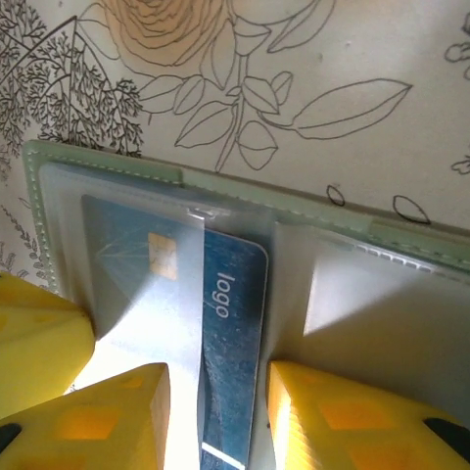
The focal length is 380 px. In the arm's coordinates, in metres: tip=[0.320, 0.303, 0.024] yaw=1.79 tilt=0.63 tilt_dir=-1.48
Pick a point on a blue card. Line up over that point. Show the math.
Blue card: pixel (232, 322)
Going straight down, the gripper lands at: (230, 369)
Error right in the picture ≈ 0.000 m
Error up in the picture ≈ 0.014 m
Picture right, in the arm's axes = (cos(yaw), sin(yaw)) = (cos(1.79), sin(1.79)) = (-0.217, 0.976)
Picture up, in the arm's axes = (-sin(yaw), cos(yaw)) = (-0.976, -0.217)
Move = error right × picture right + error up × picture up = 0.000 × (-0.217, 0.976) + 0.014 × (-0.976, -0.217) = (-0.014, -0.003) m
Goal = tip + move = (0.320, 0.303) + (-0.014, -0.003) = (0.306, 0.300) m
Length of the move = √((-0.014)² + (-0.003)²) = 0.014 m
Lined up before the move (within 0.02 m)? 0.014 < 0.02, so yes
